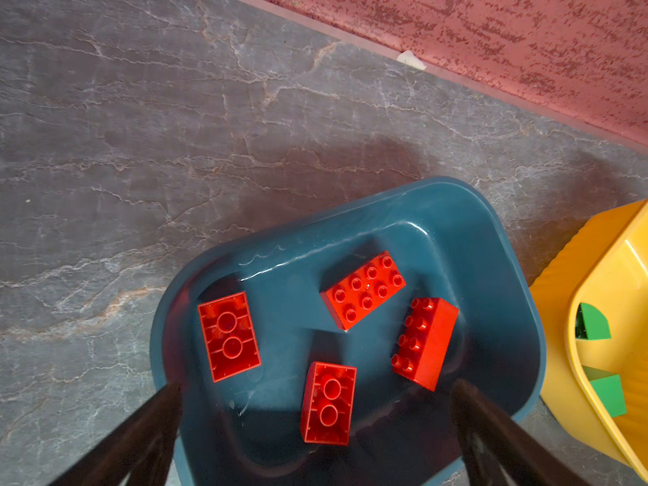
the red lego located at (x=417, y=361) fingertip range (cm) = 14.1
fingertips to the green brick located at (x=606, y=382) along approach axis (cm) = 10.1
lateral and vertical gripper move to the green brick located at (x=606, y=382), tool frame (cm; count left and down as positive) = -26.3, 12.8
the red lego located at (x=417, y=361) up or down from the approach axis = down
